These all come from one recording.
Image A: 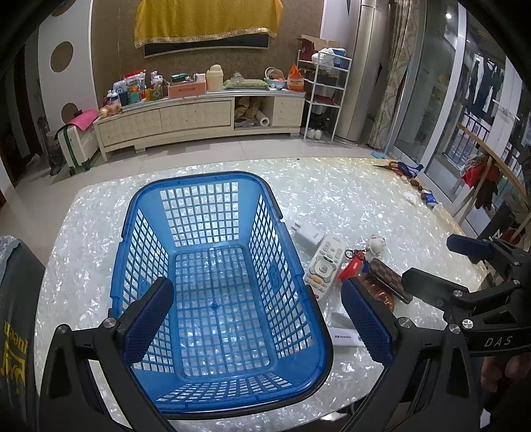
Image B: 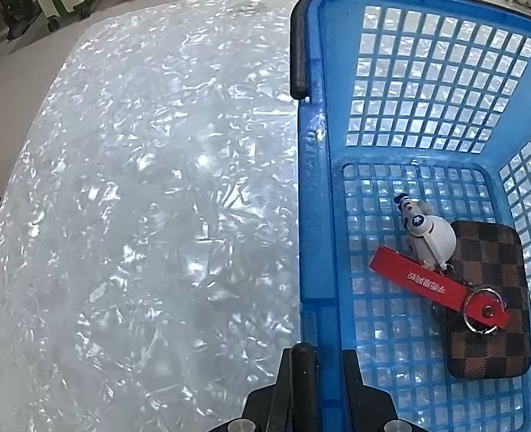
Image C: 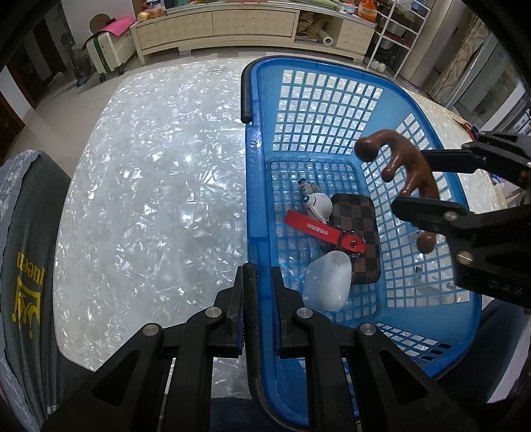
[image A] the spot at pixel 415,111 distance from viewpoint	1.514 metres
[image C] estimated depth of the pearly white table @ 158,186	0.243 metres
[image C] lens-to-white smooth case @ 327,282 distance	0.181 metres
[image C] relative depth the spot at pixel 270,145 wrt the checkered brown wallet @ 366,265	0.036 metres
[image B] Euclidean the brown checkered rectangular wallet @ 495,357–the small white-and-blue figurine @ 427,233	0.091 metres
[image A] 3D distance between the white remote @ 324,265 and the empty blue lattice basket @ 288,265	0.147 metres
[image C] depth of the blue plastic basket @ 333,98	0.195 metres
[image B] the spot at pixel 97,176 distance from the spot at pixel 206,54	0.169 metres
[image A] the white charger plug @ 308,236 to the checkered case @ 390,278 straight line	0.170 metres
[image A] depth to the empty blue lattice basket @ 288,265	0.194 metres
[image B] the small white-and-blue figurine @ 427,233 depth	0.201 metres
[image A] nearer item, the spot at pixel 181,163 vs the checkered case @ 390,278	the checkered case @ 390,278
